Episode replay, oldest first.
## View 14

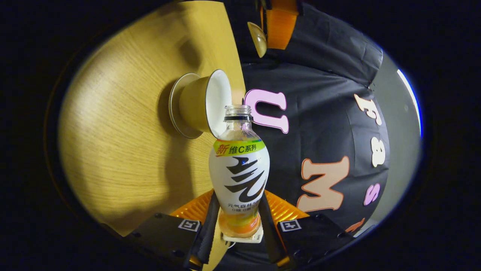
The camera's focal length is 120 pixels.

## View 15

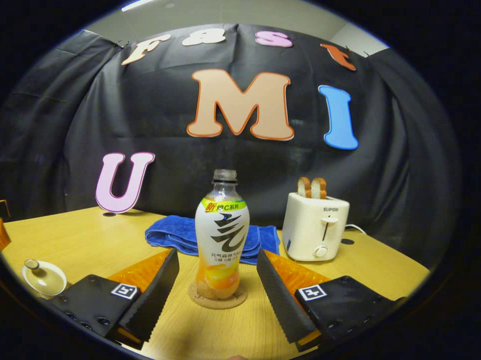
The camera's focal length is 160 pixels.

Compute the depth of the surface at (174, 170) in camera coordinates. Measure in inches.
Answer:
The surface at (174, 170) sits about 23.6 inches away.
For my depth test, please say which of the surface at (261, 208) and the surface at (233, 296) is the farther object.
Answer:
The surface at (261, 208) sits farther back.
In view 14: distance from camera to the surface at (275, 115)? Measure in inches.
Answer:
I'd estimate 26.8 inches.
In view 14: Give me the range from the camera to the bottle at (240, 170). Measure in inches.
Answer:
Estimated at 3.6 inches.
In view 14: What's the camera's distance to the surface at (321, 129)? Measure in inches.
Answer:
Approximately 25.1 inches.
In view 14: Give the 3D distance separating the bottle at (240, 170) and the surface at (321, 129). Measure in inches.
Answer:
About 29.6 inches, straight-line.
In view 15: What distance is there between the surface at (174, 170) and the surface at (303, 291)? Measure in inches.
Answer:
24.5 inches or so.
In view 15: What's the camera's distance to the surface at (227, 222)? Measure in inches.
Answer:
I'd estimate 5.9 inches.
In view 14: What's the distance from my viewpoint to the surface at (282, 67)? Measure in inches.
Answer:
The camera is 24.7 inches from the surface at (282, 67).
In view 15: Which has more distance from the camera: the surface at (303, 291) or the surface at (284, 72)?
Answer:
The surface at (284, 72), it's more distant.
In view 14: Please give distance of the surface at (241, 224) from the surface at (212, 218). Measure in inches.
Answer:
It's about 2.1 inches.
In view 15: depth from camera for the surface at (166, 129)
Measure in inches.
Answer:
It's 22.6 inches away.
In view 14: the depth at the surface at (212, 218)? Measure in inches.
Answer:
Looks like 3.1 inches.
